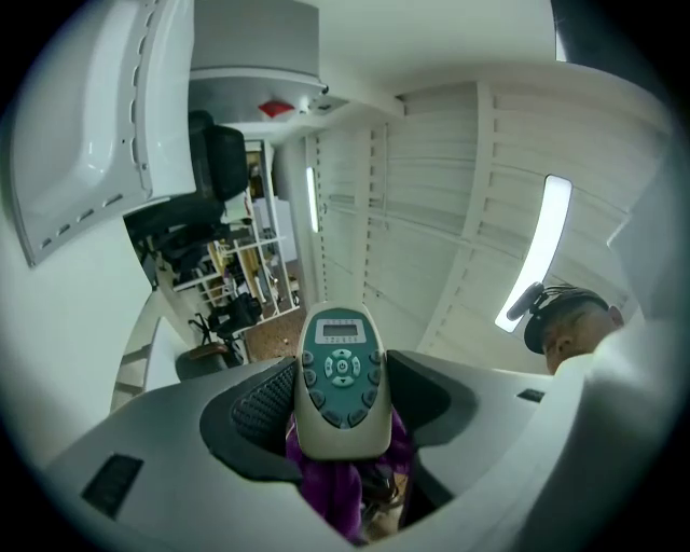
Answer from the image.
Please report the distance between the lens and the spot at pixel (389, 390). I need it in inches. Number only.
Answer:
3.2
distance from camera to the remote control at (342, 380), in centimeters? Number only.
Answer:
7.8
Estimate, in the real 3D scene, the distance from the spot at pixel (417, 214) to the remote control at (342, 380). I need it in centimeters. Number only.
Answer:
208.5
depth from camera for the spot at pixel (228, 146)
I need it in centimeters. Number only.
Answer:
53.2
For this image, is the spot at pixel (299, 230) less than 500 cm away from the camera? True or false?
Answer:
True
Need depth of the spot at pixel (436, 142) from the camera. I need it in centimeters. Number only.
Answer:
127.9
